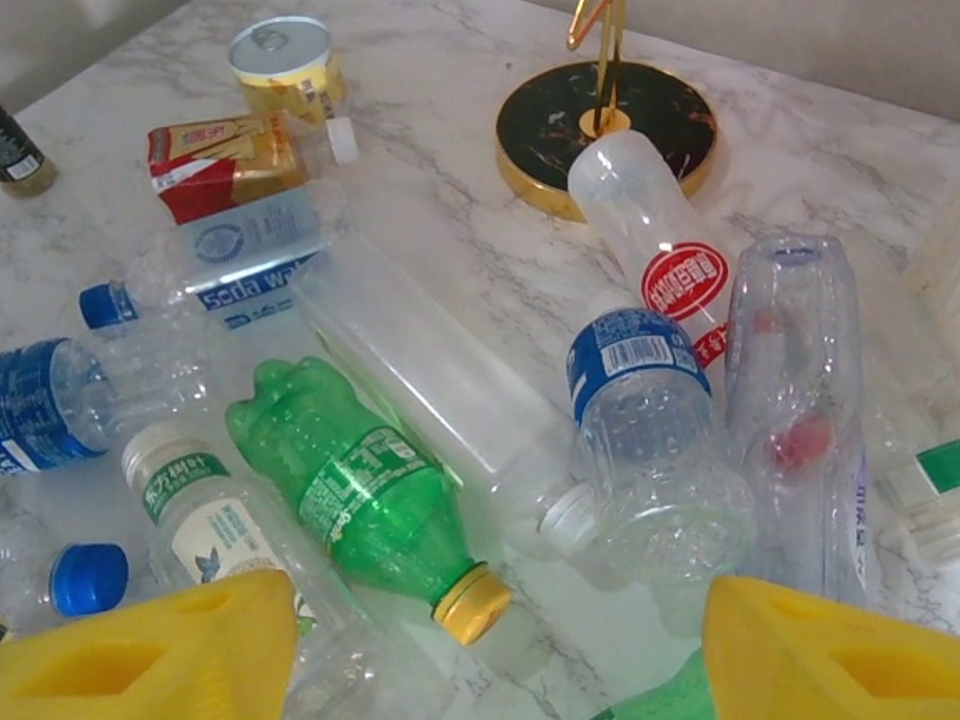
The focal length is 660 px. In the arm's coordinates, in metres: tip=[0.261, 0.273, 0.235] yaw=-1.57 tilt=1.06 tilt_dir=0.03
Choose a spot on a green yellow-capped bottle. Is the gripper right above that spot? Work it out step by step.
Green yellow-capped bottle: pixel (354, 491)
Spot straight below the gripper: below the image
Offset right in the image ≈ -0.070 m
Offset up in the image ≈ 0.089 m
Image right, in the arm's axes = (cos(yaw), sin(yaw)) = (cos(-1.57), sin(-1.57)) = (0.001, -1.000)
Image up, in the arm's axes = (-sin(yaw), cos(yaw)) = (1.000, 0.001)
Move = offset right × image right + offset up × image up = -0.070 × (0.001, -1.000) + 0.089 × (1.000, 0.001) = (0.089, 0.070) m
Goal = tip + move = (0.261, 0.273) + (0.089, 0.070) = (0.350, 0.343) m
Distance to move = √(0.089² + 0.070²) = 0.113 m
Lined up (within 0.02 m)? 0.113 ≥ 0.02, so no
